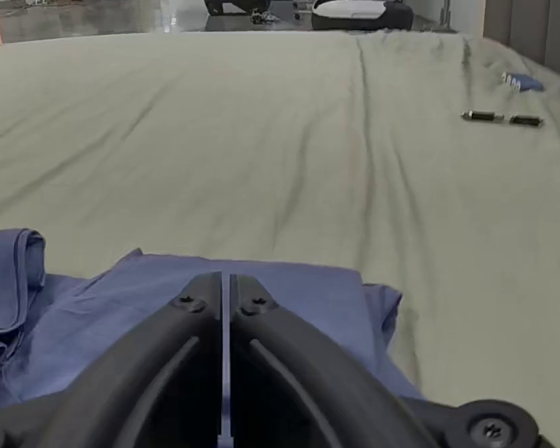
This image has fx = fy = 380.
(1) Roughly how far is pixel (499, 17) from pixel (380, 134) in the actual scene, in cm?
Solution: 79.6 cm
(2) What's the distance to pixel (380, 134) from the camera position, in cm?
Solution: About 47.3 cm from the camera.
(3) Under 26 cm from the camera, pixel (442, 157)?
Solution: No.
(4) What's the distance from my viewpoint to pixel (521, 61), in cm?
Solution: I'd estimate 76.6 cm.
